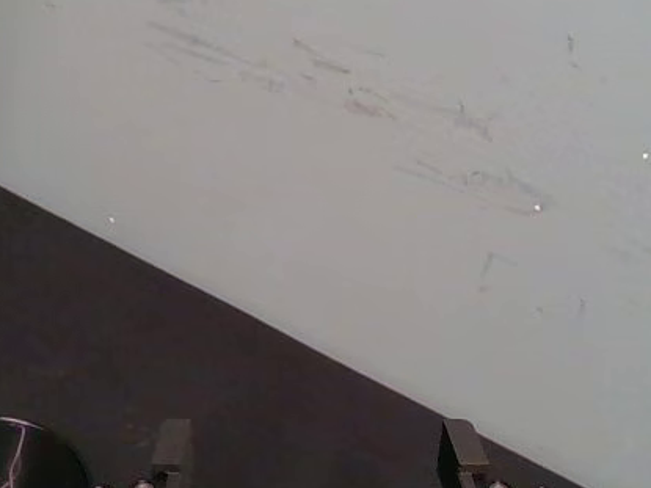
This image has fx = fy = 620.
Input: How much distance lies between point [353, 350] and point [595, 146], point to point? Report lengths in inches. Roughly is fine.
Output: 8
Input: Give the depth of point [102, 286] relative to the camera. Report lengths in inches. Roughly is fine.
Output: 16
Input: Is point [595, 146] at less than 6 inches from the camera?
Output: no
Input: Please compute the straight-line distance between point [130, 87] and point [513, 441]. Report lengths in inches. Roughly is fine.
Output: 14
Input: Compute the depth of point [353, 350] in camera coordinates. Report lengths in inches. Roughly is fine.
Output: 17
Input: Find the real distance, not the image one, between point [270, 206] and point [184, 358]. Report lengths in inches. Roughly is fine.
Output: 5
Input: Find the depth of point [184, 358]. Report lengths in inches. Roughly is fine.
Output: 15
